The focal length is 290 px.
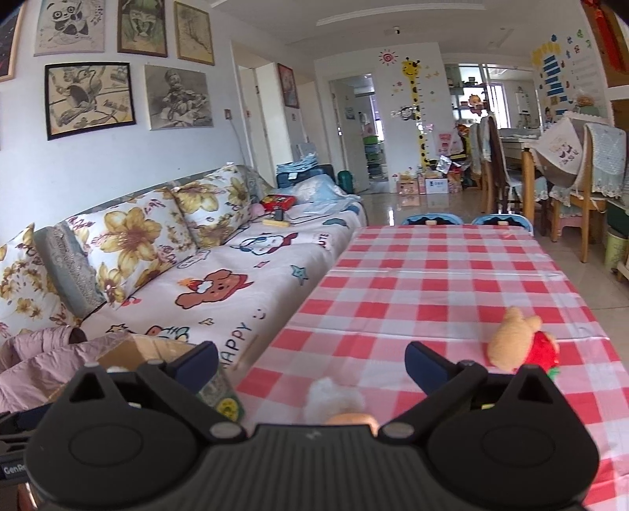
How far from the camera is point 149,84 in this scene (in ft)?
3.671

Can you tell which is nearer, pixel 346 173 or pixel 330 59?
pixel 346 173

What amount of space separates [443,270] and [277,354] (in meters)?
0.375

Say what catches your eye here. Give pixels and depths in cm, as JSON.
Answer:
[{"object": "checked tablecloth", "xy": [433, 283], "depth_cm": 52.5}]

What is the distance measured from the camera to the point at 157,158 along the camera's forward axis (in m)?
1.282

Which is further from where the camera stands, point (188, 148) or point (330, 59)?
point (330, 59)

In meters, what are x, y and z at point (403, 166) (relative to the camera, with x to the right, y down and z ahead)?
(1.209, -1.471, 3.625)

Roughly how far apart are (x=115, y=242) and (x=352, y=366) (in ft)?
2.902

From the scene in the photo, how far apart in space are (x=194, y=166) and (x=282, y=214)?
0.633 meters

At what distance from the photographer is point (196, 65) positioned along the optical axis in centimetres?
141.8

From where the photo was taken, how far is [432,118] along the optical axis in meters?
3.208

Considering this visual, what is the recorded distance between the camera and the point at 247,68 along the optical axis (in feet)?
7.599

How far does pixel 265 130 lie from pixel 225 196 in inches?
67.86

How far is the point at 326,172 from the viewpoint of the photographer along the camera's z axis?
1854 millimetres

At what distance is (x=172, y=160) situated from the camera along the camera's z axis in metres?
1.378

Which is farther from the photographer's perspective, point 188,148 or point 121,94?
point 188,148

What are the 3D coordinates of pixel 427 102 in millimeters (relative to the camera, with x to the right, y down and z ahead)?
(1488, -2264, 3136)

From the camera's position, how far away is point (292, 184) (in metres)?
1.862
